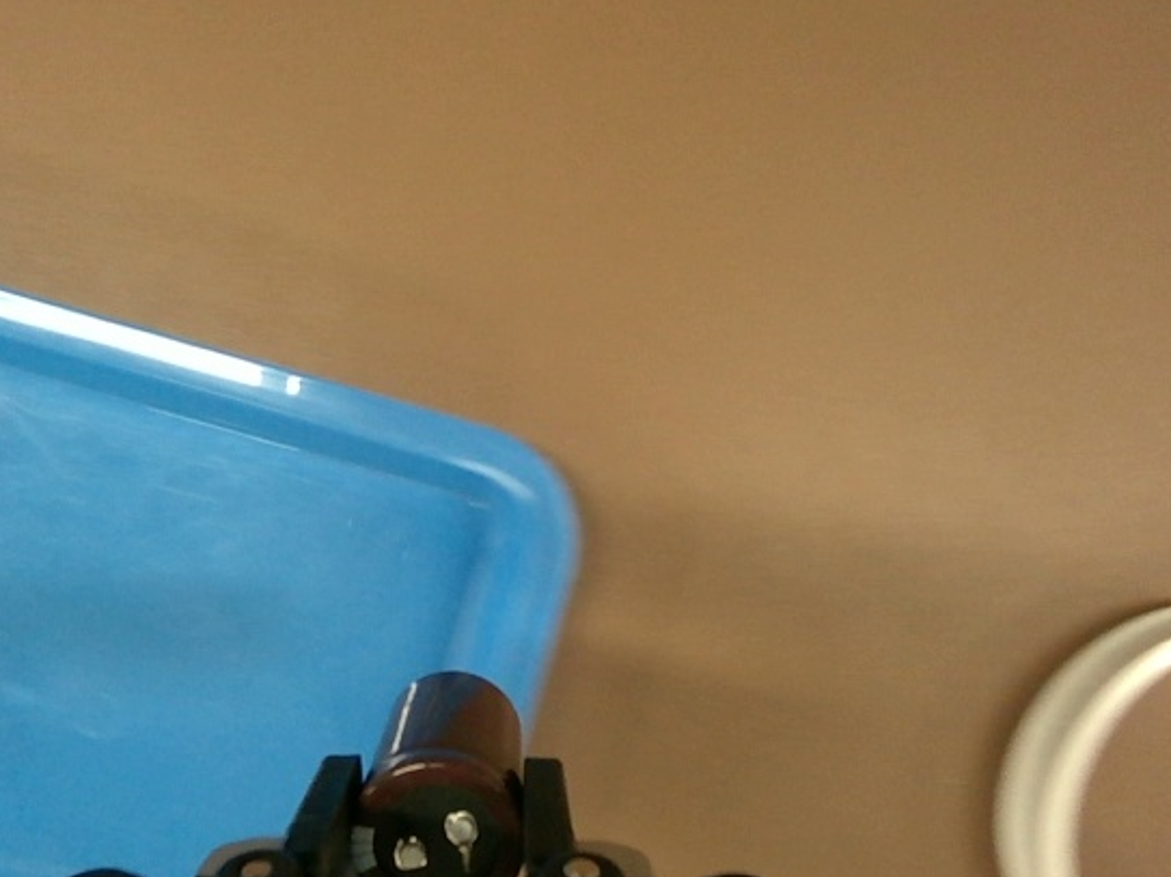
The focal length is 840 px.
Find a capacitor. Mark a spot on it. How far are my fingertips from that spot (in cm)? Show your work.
Where the fingertips would meet: at (439, 838), depth: about 16.4 cm
Capacitor: at (438, 824), depth: about 13.8 cm
Forward = object depth - fingertip depth = 13.8 - 16.4 = -2.6 cm
Right of the fingertips: about 0.2 cm
Down from the fingertips: about -1.2 cm
Distance = sqrt(forward^2 + right^2 + down^2) = sqrt((-2.6)^2 + 0.2^2 + (-1.2)^2) = 2.9 cm
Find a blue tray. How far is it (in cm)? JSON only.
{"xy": [124, 572], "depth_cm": 28.6}
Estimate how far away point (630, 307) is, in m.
0.291
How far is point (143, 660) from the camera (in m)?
0.289
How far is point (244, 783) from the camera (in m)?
0.296
